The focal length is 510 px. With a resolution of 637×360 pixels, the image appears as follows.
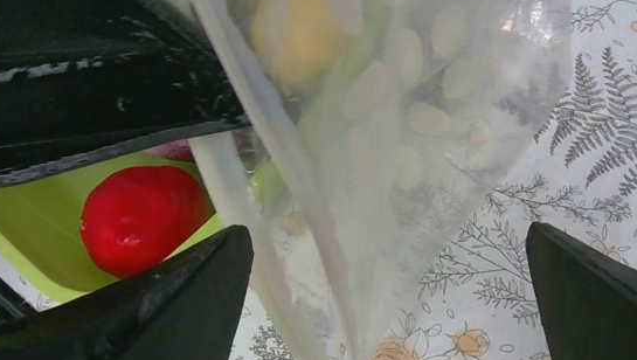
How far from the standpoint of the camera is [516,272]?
0.306 metres

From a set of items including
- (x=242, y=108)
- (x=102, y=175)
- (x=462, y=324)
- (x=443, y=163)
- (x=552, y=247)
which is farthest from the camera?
(x=102, y=175)

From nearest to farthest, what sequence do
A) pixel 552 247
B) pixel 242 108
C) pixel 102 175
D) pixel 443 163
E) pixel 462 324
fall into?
pixel 552 247 → pixel 242 108 → pixel 462 324 → pixel 443 163 → pixel 102 175

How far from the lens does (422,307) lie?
317mm

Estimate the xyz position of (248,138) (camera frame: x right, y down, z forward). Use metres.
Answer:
(-0.021, -0.013, 0.158)

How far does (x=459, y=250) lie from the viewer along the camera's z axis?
319 mm

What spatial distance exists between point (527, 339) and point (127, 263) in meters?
0.242

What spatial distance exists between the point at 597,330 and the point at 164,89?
0.117m

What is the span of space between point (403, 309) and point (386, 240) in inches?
1.81

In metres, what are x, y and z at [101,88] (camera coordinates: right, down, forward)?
(-0.052, -0.022, 0.131)

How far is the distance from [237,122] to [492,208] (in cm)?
22.2

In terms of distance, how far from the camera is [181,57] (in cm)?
13.6

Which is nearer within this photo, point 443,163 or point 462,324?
point 462,324

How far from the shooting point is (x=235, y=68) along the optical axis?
0.450 feet

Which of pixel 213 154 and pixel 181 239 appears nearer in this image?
pixel 213 154

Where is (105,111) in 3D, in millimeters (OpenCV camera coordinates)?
(-52, -17, 134)

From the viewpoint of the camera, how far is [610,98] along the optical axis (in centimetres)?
31.6

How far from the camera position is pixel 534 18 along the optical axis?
0.345 m

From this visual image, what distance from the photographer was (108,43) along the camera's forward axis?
0.128 meters

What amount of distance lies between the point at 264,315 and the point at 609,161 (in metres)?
0.249

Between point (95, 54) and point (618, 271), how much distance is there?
12.8cm

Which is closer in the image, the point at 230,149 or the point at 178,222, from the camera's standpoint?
the point at 230,149

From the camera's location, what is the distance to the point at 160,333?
0.321ft
